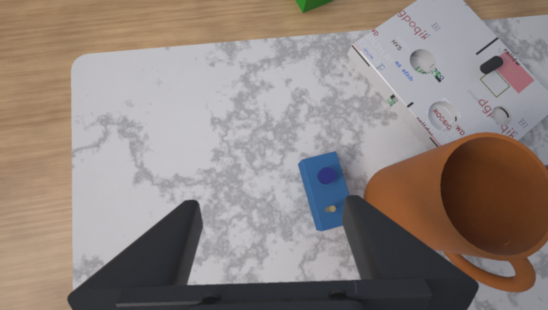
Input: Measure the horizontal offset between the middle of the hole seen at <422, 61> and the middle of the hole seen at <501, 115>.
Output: 0.091 m.
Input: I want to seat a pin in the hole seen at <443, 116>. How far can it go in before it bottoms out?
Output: 0.008 m.
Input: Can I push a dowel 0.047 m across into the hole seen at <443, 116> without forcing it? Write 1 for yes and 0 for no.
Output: 0
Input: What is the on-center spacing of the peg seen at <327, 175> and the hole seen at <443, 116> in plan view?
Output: 0.131 m.
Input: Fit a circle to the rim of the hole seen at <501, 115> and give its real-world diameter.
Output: 0.020 m.
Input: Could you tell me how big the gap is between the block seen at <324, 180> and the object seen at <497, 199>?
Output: 0.017 m.
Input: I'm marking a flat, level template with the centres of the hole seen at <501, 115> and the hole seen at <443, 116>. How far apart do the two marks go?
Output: 0.059 m.
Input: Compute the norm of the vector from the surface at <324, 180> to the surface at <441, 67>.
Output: 0.169 m.
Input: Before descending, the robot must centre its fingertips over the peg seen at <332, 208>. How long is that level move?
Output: 0.055 m.
